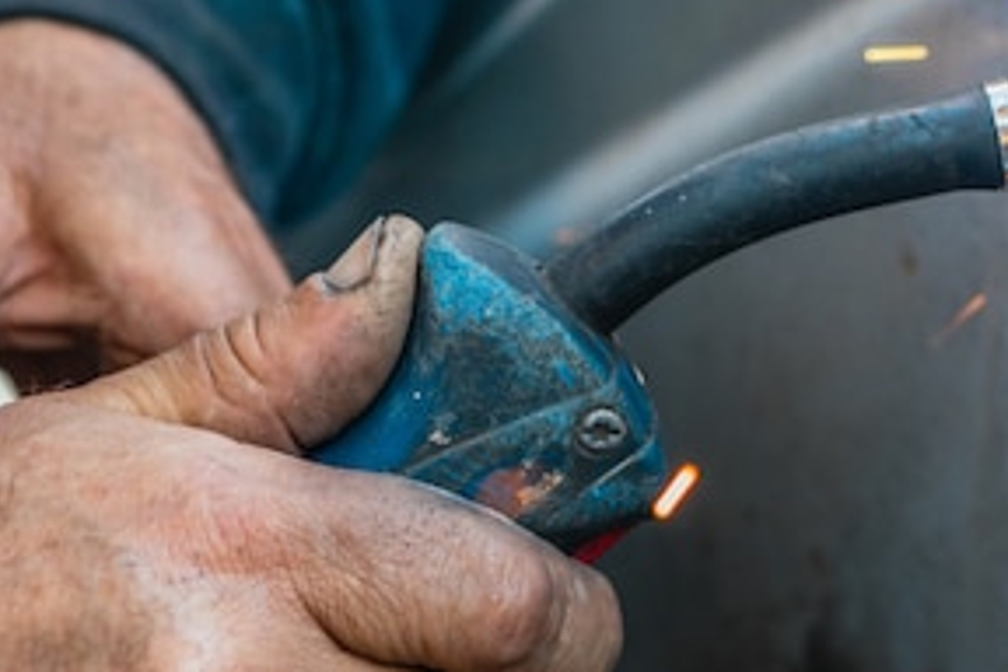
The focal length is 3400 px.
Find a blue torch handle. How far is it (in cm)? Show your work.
Pixel: (509, 400)
Opposite edges: (414, 309), (642, 519)
Span in the image = √((642 - 414)² + (519 - 309)²) = 310 px
True span ≈ 5.7 cm
Distance = focal length · true span / span in the image = 3400 · 5.7 / 310 = 62.5 cm
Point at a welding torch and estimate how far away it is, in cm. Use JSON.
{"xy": [554, 316], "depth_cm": 62.2}
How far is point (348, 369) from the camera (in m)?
0.63
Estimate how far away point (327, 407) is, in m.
0.63
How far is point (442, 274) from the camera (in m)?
0.63
